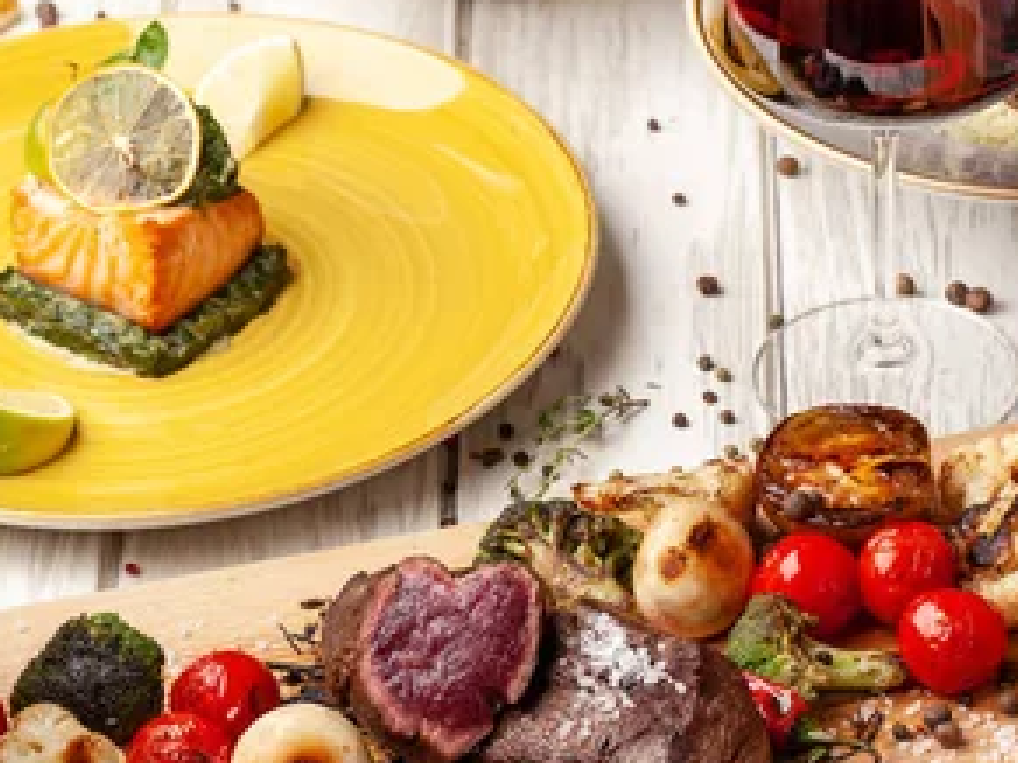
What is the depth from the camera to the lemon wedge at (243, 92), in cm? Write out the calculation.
Opposite edges: (199, 108), (296, 41)
Actual size across the line of sight ≈ 10.2 cm
Apparent size = √((296 − 199)² + (108 − 41)²) = 118 px
Focal length ≈ 3240 px
Distance from the camera = focal length × actual size ÷ apparent size = 3240 × 10.2 ÷ 118 = 280.1 cm
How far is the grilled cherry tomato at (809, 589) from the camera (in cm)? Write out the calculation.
Opposite edges: (762, 553), (860, 614)
Actual size across the line of sight ≈ 7.9 cm
Apparent size = √((860 − 762)² + (614 − 553)²) = 115 px
Distance from the camera = focal length × actual size ÷ apparent size = 3240 × 7.9 ÷ 115 = 222.6 cm
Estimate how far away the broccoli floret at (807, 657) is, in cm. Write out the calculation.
Opposite edges: (743, 612), (901, 688)
Actual size across the line of sight ≈ 11.6 cm
Apparent size = √((901 − 743)² + (688 − 612)²) = 175 px
Distance from the camera = focal length × actual size ÷ apparent size = 3240 × 11.6 ÷ 175 = 214.8 cm
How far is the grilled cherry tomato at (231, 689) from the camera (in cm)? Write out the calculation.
Opposite edges: (181, 669), (270, 710)
Actual size across the line of sight ≈ 6.4 cm
Apparent size = √((270 − 181)² + (710 − 669)²) = 98 px
Distance from the camera = focal length × actual size ÷ apparent size = 3240 × 6.4 ÷ 98 = 211.6 cm
